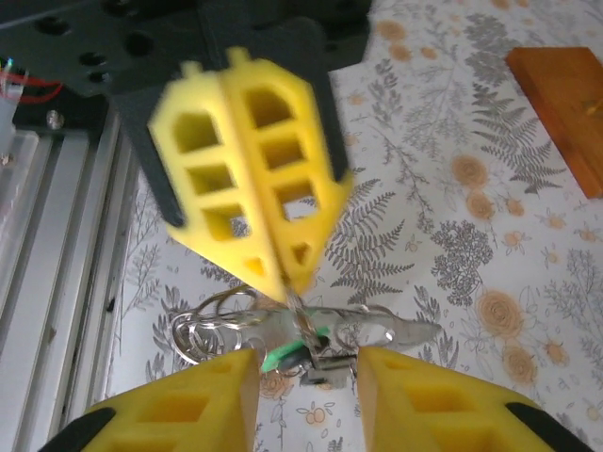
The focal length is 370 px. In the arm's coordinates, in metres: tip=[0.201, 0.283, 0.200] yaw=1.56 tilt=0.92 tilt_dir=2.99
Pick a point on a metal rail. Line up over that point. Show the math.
Metal rail: at (57, 235)
Where the gripper would land: (259, 395)
Error right in the picture: about -0.162 m
Error up in the picture: about 0.113 m
Picture right, in the arm's axes = (cos(yaw), sin(yaw)) = (cos(1.56), sin(1.56)) = (0.011, 1.000)
Picture up, in the arm's axes = (-sin(yaw), cos(yaw)) = (-1.000, 0.011)
Move = error right * picture right + error up * picture up = -0.162 * (0.011, 1.000) + 0.113 * (-1.000, 0.011) = (-0.115, -0.161) m
Goal = tip + move = (0.201, 0.283) + (-0.115, -0.161) = (0.086, 0.122) m
Length of the move = sqrt((-0.115)^2 + (-0.161)^2) = 0.198 m
Lined up to begin with (within 0.02 m)? 0.198 >= 0.02, so no
